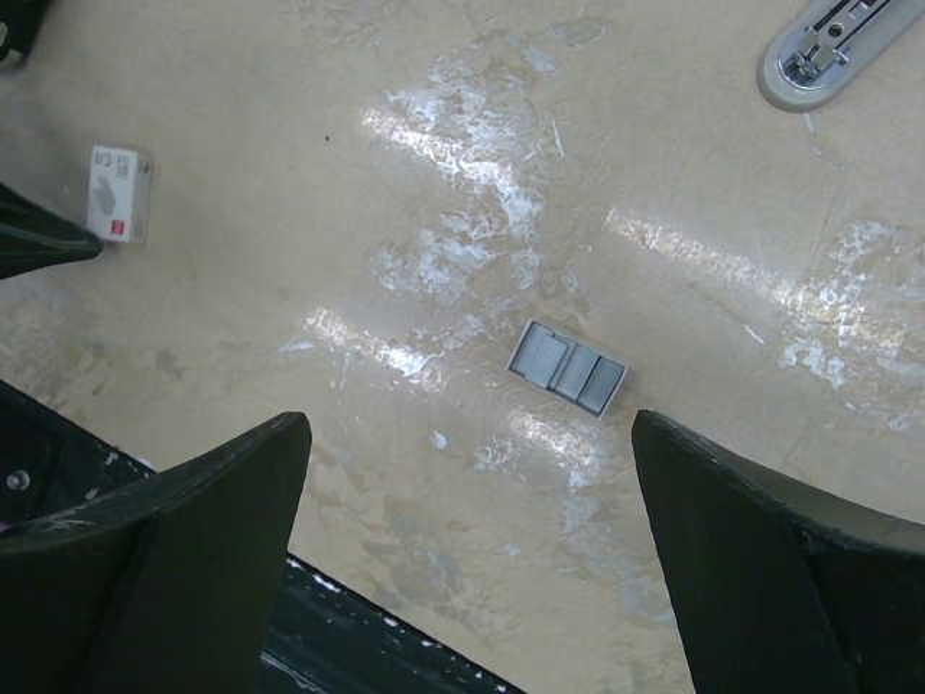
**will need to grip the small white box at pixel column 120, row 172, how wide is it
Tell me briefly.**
Something like 1.5 inches.

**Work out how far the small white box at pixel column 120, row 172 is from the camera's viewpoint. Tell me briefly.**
13.6 inches or so.

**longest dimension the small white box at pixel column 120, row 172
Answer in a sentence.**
It measures roughly 2.2 inches.

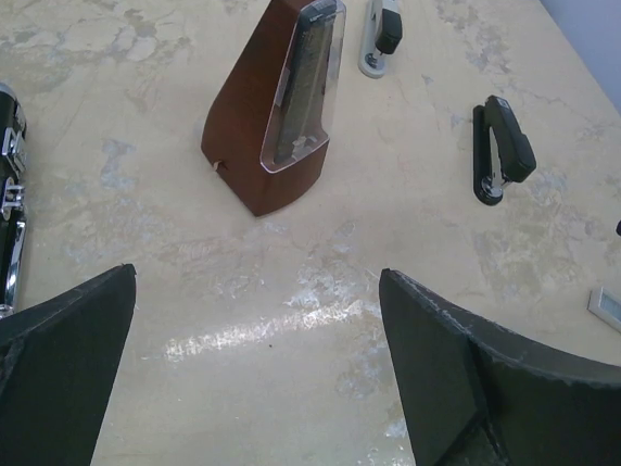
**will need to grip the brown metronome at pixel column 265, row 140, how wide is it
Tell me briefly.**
Something like 3.8 inches.

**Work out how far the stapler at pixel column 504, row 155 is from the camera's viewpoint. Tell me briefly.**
18.7 inches or so.

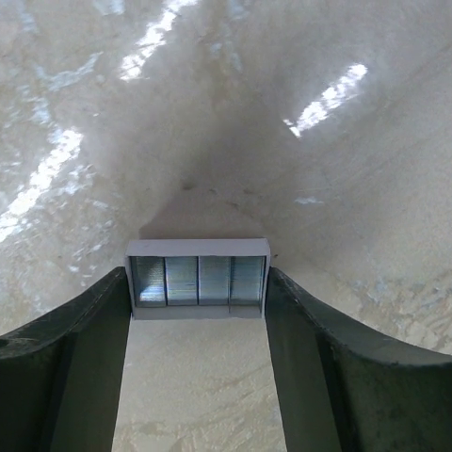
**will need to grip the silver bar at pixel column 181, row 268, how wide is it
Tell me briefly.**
Something like 0.5 inches.

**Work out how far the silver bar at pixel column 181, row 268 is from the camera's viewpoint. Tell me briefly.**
5.5 inches or so.

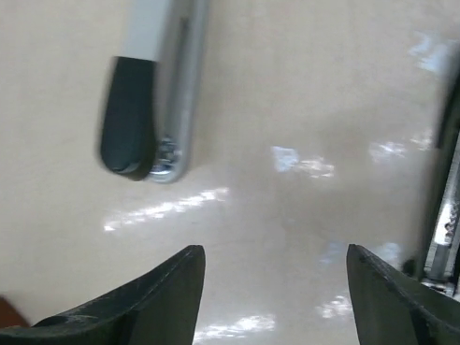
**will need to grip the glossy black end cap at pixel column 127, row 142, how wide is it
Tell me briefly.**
Something like 1.1 inches.

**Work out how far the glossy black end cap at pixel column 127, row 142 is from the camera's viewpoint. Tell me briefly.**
7.8 inches or so.

